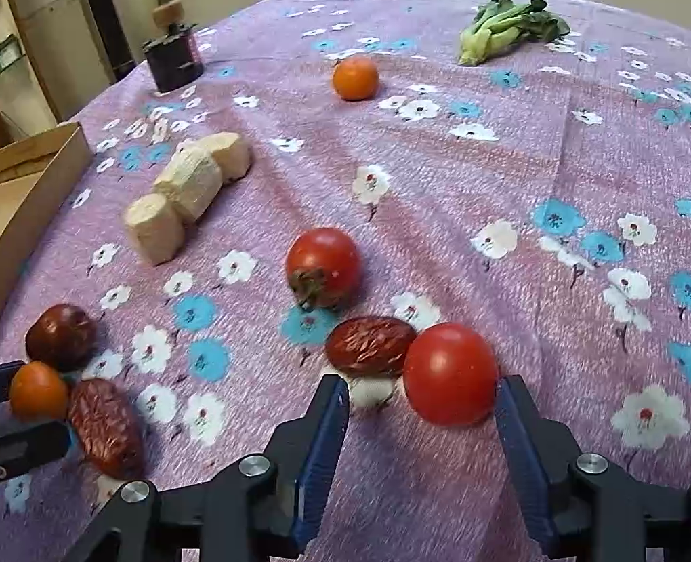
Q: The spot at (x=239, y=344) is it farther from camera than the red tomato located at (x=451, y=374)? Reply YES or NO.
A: YES
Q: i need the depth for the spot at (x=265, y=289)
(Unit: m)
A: I'd estimate 0.18 metres.
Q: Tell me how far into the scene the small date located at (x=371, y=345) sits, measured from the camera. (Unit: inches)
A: Depth: 5 inches.
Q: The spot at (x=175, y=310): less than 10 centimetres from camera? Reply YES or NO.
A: NO
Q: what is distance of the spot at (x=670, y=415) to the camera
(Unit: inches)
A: 4 inches.
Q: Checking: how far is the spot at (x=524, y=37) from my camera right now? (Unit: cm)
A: Its depth is about 31 centimetres.
